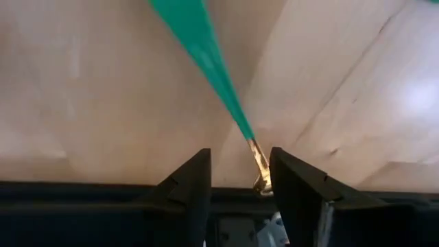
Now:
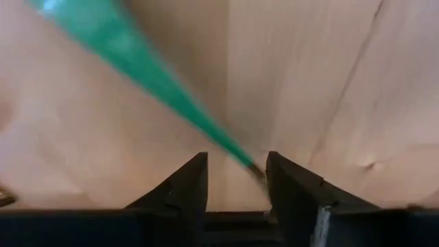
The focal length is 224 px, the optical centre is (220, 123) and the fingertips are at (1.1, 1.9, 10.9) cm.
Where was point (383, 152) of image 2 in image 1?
[347, 141]
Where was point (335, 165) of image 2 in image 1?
[311, 149]
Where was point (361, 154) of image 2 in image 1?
[331, 141]
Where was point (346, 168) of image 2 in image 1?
[317, 152]
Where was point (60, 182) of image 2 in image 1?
[46, 144]
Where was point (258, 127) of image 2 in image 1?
[265, 109]
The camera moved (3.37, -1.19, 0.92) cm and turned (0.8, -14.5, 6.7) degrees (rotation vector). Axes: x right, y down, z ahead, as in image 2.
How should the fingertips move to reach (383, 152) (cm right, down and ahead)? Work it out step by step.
In image 1: (347, 141)
Lens distortion: small
With the camera's turn undone = (347, 141) rotated by (-0.8, 14.5, -6.7) degrees = (439, 126)
Parallax in x = 439 - 383 = 56 px
Pixels from centre = 439 - 220 = 219 px
Depth = (focal length * move right - pixels from centre * move ahead) / parallax = (224 * 3.37 - 219 * 0.92) / 56 = (754.88 - 201.48) / 56 = 553.4 / 56 = 9.9 cm
Right of the camera = (x - centre x) * depth / focal length = (383 - 220) * 9.9 / 224 = 7.2 cm
Down from the camera = (y - centre y) * depth / focal length = (152 - 123) * 9.9 / 224 = 1.3 cm
From the fingertips = (right, down, depth) - fingertips = (7.2, 1.3, 9.9) - (1.1, 1.9, 10.9) = (6.1, -0.6, -1.0) cm
Between the fingers? no
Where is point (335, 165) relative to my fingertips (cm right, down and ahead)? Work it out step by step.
In image 1: (311, 149)
Lens distortion: small
With the camera's turn undone = (311, 149) rotated by (-0.8, 14.5, -6.7) degrees = (390, 140)
Parallax in x = 390 - 335 = 55 px
Pixels from centre = 390 - 220 = 170 px
Depth = (focal length * move right - pixels from centre * move ahead) / parallax = (224 * 3.37 - 170 * 0.92) / 55 = (754.88 - 156.4) / 55 = 598.48 / 55 = 10.9 cm
Right of the camera = (x - centre x) * depth / focal length = (335 - 220) * 10.9 / 224 = 5.6 cm
Down from the camera = (y - centre y) * depth / focal length = (165 - 123) * 10.9 / 224 = 2.0 cm
From the fingertips = (right, down, depth) - fingertips = (5.6, 2.0, 10.9) - (1.1, 1.9, 10.9) = (4.5, 0.1, 0.0) cm
Between the fingers? maybe
